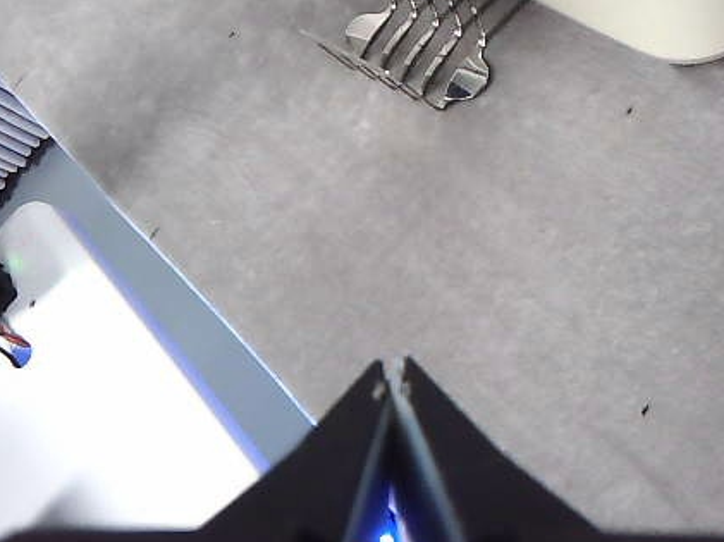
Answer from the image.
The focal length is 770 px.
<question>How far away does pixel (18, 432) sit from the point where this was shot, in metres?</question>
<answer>0.56 m.</answer>
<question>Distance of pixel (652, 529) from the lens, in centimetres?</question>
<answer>37 cm.</answer>
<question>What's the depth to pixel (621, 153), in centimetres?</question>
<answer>42 cm.</answer>
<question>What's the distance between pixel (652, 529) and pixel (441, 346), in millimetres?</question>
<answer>141 mm.</answer>
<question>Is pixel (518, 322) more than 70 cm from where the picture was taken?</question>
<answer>No.</answer>
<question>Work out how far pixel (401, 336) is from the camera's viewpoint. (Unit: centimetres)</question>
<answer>45 cm.</answer>
